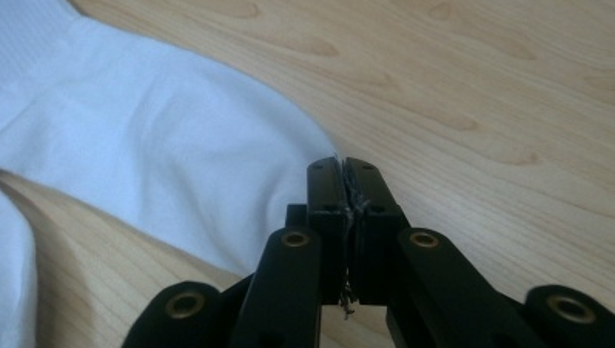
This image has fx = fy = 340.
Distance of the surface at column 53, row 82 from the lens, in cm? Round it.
17cm
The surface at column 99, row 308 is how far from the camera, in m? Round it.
0.14m
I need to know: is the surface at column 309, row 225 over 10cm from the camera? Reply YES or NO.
NO
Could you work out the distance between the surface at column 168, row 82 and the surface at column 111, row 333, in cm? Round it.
12cm
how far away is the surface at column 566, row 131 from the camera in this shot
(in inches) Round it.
7in
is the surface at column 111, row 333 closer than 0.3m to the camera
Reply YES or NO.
YES
